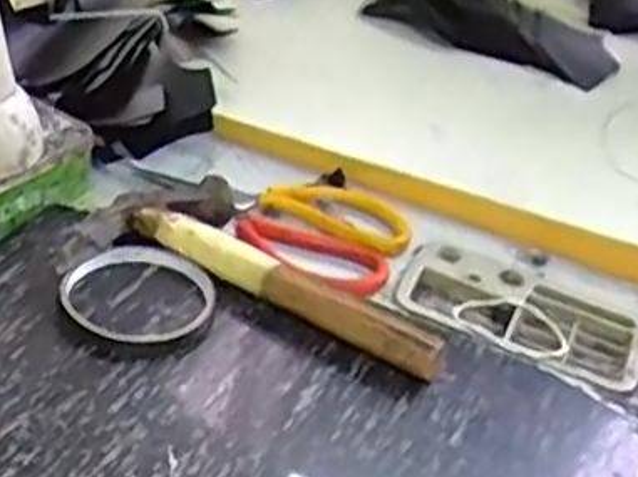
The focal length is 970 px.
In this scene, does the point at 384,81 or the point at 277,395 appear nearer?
the point at 277,395

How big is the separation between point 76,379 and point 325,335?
5.32 inches

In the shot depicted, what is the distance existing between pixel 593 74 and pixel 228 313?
0.61 metres

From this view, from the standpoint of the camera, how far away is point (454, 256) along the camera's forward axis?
64.2 cm

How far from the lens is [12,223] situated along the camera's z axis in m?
0.57

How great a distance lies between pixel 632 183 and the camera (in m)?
0.76

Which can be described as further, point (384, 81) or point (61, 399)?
point (384, 81)

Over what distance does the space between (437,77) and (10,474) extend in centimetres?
61.4

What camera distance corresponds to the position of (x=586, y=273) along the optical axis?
66.2cm

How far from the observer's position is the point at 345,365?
51.1cm

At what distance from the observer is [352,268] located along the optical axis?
0.61 metres

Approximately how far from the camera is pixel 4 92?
0.54 m

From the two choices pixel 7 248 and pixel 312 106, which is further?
pixel 312 106

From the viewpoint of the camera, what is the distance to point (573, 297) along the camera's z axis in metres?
0.64

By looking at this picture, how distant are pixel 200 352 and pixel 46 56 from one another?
33.0 cm

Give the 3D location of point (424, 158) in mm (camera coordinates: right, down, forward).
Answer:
(110, -84, 1025)

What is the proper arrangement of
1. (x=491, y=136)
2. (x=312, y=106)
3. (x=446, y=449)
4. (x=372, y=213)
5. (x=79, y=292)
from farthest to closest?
(x=312, y=106) > (x=491, y=136) > (x=372, y=213) > (x=79, y=292) > (x=446, y=449)

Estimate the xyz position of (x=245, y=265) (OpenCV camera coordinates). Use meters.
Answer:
(-0.041, 0.015, 0.534)

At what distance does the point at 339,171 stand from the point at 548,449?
287 mm

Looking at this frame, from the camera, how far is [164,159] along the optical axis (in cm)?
72.9

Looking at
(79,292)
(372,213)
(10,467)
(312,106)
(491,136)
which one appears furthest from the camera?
(312,106)

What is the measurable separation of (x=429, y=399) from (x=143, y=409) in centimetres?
14.9

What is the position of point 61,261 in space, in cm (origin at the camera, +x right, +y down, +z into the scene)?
(-13.7, 1.2, 51.0)
